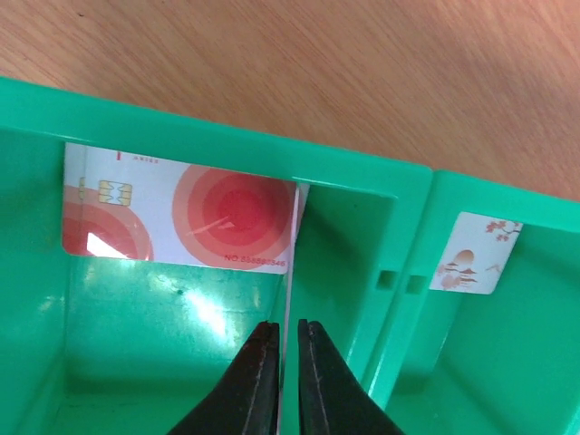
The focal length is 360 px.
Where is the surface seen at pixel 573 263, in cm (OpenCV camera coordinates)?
(13.4, 2.3, 16.5)

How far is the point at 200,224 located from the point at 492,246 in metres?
0.15

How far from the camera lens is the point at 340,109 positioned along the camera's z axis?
16.7cm

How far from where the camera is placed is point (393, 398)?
0.760ft

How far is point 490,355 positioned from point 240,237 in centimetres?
15.9

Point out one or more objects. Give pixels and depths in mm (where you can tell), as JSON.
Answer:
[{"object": "credit card", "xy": [290, 263]}, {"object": "green tray", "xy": [362, 168], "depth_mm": 93}]

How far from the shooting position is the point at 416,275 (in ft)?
0.35

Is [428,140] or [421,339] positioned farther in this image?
[421,339]

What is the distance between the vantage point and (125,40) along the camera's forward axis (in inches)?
5.42

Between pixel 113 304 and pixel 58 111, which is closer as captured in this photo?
pixel 58 111

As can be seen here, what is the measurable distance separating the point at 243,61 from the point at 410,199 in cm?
9.6

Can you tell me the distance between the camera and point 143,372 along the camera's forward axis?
0.608 feet

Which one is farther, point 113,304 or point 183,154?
point 113,304

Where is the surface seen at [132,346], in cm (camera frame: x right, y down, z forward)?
(-7.8, 6.7, 17.9)

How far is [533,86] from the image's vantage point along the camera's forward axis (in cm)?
18.7

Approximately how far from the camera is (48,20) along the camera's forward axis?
130 mm

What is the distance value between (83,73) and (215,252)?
0.09m

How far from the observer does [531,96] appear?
0.19 meters
